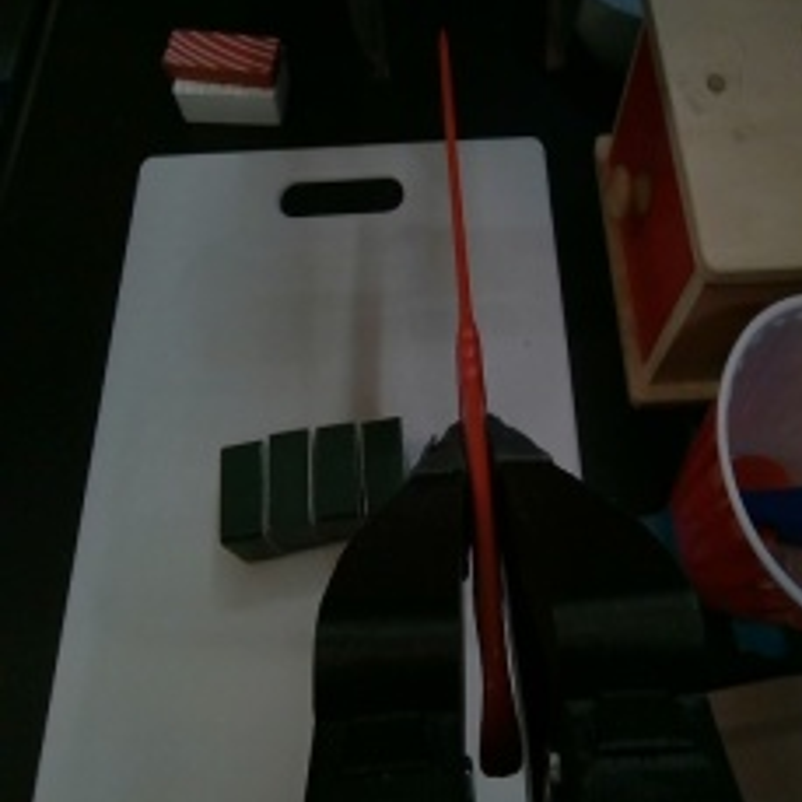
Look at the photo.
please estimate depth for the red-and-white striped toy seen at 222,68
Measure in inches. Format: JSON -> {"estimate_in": 14.6}
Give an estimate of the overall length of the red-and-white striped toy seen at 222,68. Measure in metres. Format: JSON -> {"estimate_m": 0.078}
